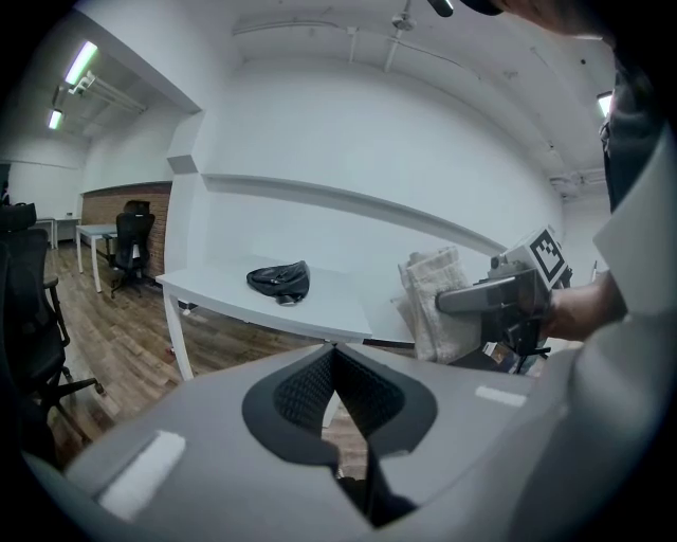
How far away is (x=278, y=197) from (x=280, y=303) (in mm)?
1167

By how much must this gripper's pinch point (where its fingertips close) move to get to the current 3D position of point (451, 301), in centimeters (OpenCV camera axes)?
(12.9, -1.5, 5.5)

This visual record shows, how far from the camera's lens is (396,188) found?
4.165 feet

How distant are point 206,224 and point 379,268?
74.58 inches

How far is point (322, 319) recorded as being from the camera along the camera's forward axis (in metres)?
0.60

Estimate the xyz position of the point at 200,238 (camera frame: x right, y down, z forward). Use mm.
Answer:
(-1469, -324, 1404)

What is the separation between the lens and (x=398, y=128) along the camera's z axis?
1.16m

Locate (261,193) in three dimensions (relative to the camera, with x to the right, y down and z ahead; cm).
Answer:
(-72.5, -73.3, 138.4)

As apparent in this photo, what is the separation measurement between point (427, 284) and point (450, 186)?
1685 millimetres

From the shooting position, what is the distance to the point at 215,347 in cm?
110.4

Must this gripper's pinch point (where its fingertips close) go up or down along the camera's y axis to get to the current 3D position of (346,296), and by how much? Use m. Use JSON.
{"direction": "down", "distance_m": 0.109}

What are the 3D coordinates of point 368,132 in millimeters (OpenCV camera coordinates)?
(287, -1223, 1168)

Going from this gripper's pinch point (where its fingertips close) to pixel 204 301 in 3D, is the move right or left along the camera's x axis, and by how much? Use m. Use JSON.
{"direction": "left", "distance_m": 0.549}

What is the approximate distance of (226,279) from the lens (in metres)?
0.74

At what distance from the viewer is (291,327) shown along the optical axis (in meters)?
0.56

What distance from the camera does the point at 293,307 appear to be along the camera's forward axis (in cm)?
64.1

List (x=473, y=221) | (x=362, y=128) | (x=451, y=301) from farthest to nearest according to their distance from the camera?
(x=473, y=221)
(x=362, y=128)
(x=451, y=301)

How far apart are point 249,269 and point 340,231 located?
86.4cm

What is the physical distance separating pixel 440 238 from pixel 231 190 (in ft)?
7.33

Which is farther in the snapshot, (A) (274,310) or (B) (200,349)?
(B) (200,349)

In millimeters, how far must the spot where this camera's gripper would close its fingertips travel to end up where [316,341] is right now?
1660

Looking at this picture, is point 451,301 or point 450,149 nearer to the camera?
point 451,301

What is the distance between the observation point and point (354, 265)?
154.8cm

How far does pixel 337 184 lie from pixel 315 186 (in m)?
0.21

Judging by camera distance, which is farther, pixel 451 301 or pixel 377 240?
pixel 377 240

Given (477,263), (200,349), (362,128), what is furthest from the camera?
(477,263)

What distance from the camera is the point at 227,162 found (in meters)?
1.17
